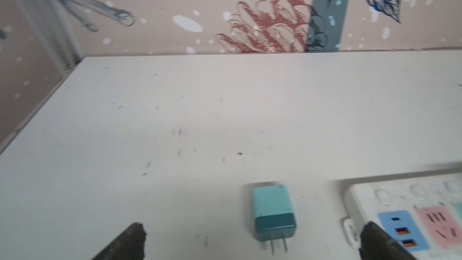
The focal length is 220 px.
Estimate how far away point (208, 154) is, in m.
0.304
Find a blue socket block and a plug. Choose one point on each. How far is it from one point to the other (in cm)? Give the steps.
Blue socket block: at (398, 223), depth ≈ 21.5 cm
Plug: at (275, 218), depth ≈ 21.8 cm
Gap in the image plane ≈ 12.1 cm
Depth gap = 21.8 - 21.5 = 0.3 cm
Distance = sqrt(gap in the image plane^2 + depth gap^2) = sqrt(12.1^2 + 0.3^2) = 12.1 cm
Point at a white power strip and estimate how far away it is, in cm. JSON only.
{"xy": [460, 236], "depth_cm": 20.8}
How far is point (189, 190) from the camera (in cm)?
26.6
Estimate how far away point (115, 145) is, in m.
0.310
